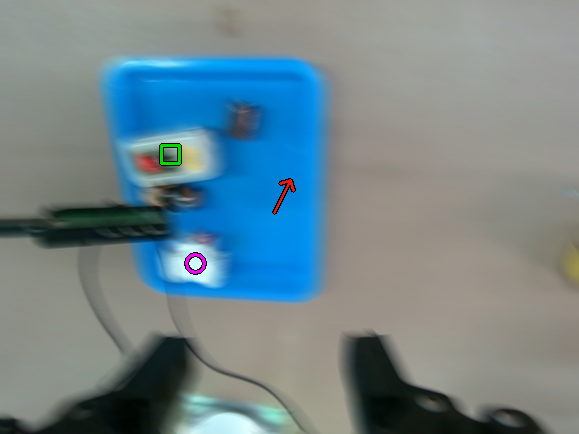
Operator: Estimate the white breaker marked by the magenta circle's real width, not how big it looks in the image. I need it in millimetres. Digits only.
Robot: 79
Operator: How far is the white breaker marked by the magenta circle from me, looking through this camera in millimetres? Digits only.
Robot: 504
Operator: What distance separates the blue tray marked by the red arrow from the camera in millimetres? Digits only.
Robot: 478
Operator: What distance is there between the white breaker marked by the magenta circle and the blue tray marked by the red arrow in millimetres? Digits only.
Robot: 182
